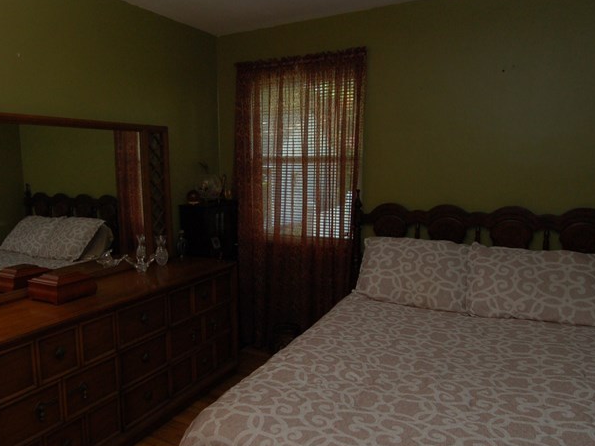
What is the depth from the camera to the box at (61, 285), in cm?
231.4
